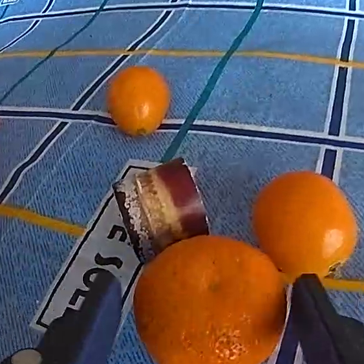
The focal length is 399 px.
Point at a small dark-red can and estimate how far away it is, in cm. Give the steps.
Position in the image: (164, 210)
Opposite edges: (123, 221), (199, 192)
Size in pixels = √((199 − 123)² + (221 − 192)²) = 81 px
Physical size ≈ 2.9 cm
Distance = focal length × physical size / size in pixels = 399 × 2.9 / 81 = 14.3 cm
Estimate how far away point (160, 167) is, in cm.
14.9
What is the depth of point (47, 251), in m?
0.165
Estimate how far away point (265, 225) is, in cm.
13.3
